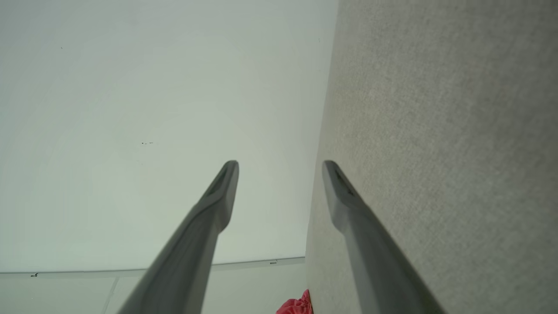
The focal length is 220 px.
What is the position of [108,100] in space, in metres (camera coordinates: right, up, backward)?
(-0.480, 0.152, -0.589)

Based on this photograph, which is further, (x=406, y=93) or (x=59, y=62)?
(x=59, y=62)

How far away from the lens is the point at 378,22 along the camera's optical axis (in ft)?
0.64

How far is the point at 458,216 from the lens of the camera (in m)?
0.13

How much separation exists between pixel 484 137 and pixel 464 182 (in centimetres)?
2.9

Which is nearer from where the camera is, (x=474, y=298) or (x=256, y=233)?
(x=474, y=298)

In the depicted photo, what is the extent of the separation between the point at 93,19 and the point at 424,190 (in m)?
0.72

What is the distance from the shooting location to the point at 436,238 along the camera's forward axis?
14.5 cm

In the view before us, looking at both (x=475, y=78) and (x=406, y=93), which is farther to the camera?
(x=406, y=93)

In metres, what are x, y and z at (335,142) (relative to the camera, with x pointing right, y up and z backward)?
(0.086, 0.017, -0.318)

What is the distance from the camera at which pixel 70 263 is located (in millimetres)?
968

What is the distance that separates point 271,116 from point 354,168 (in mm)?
441

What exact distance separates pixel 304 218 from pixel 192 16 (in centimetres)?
83.2

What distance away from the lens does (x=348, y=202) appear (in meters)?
0.08

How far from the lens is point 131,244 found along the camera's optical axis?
0.94m

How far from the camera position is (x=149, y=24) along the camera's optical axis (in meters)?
0.50

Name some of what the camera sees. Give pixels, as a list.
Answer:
- garment (298,305)

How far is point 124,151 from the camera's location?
0.68 meters
